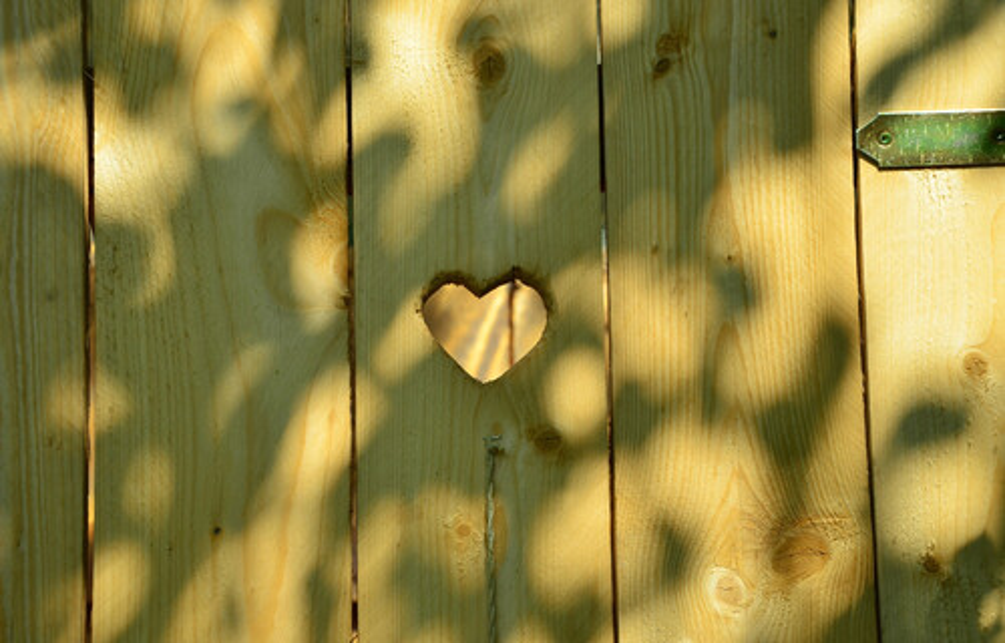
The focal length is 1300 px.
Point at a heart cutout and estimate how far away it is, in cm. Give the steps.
Position in the image: (485, 326)
Endpoints: (427, 324), (543, 326)
Size in the image = √((543 − 427)² + (326 − 324)²) = 116 px
True size ≈ 6.8 cm
Depth = focal length × true size / size in the image = 1300 × 6.8 / 116 = 76.2 cm
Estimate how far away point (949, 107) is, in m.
0.761
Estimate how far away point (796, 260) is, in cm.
75.5
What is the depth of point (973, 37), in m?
0.758
